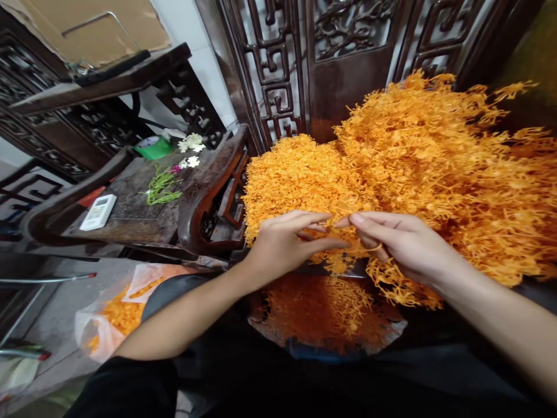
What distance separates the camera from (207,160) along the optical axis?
0.504 m

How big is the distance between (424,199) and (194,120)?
540mm

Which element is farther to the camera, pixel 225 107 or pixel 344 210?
pixel 225 107

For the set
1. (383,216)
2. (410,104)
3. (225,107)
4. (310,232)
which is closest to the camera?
(383,216)

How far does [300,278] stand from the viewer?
0.521 m

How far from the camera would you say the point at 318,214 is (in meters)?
0.244

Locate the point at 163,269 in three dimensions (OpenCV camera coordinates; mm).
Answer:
(-396, 273, 597)

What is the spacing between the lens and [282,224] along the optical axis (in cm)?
21.6

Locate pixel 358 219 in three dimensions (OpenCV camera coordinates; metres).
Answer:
(0.098, 0.017, 0.231)

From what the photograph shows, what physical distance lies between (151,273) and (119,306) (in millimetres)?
134

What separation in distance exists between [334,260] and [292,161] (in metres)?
0.330

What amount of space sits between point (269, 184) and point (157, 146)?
0.428 meters

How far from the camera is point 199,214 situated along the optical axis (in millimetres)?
313

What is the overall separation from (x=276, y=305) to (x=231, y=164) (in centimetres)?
58.7

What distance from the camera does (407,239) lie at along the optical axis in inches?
7.62

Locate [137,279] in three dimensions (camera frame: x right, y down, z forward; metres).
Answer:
(-0.458, 0.303, 0.556)

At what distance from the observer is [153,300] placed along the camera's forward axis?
1.013 feet

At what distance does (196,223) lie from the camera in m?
0.305

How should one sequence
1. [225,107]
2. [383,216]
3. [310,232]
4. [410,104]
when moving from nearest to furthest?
[383,216] → [310,232] → [410,104] → [225,107]

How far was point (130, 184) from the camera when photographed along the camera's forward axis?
509 millimetres

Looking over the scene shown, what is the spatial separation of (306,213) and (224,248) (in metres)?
0.239

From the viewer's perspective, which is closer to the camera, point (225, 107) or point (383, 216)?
point (383, 216)

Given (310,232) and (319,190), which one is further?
(319,190)
